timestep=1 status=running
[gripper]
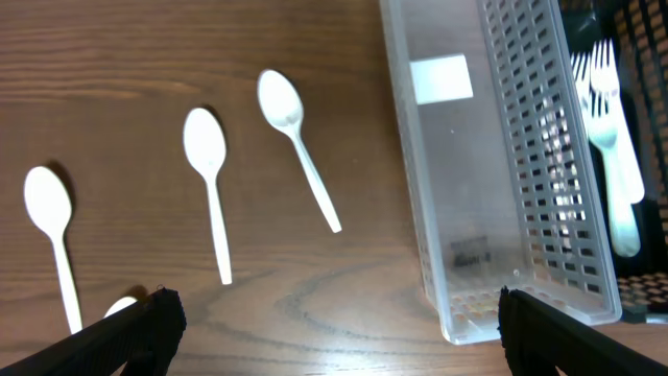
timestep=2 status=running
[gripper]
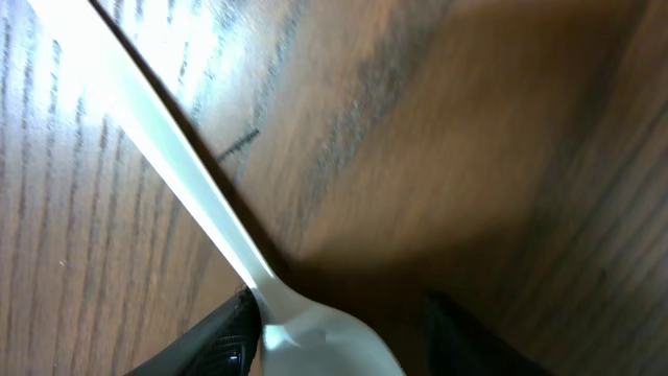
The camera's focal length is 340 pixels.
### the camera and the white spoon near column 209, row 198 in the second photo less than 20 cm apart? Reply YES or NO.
YES

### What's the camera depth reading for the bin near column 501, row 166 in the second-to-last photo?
about 34 cm

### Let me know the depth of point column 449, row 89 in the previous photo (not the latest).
about 34 cm

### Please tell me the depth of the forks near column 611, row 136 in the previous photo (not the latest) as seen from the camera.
about 33 cm

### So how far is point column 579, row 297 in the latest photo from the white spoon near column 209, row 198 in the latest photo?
about 11 cm

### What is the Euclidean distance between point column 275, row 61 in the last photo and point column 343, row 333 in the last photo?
about 7 cm

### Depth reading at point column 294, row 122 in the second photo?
about 8 cm

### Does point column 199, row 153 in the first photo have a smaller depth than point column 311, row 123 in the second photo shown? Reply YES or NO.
NO

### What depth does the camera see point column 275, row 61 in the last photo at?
about 8 cm

